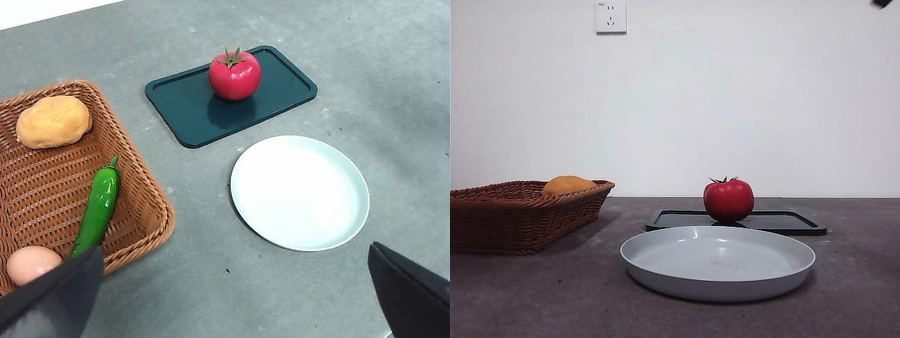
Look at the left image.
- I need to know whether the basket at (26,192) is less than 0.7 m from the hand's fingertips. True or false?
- true
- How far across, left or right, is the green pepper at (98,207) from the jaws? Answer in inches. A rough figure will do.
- left by 6 in
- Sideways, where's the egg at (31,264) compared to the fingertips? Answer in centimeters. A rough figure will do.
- left by 21 cm
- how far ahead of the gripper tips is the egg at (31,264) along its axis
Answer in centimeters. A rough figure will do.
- 20 cm
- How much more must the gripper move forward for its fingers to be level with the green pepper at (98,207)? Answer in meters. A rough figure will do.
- 0.27 m
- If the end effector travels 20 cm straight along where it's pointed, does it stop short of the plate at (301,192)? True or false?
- true
